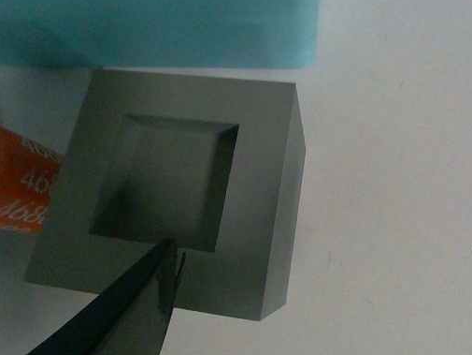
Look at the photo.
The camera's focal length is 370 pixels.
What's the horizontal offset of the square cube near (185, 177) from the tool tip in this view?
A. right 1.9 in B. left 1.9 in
B

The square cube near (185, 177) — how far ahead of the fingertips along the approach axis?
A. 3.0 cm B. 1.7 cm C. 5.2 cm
C

